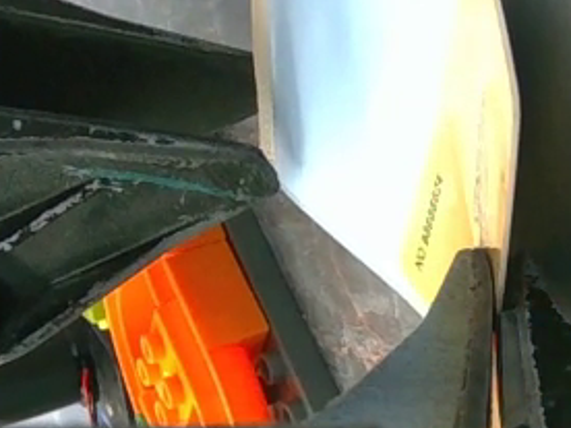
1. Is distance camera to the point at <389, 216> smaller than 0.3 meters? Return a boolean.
true
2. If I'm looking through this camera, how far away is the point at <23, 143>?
19.7 centimeters
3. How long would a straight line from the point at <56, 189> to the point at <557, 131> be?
12.3 centimeters
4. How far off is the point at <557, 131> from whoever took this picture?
11.9 centimeters
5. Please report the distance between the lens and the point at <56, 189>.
20.9 centimeters
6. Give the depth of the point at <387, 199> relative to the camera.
17.9 centimeters
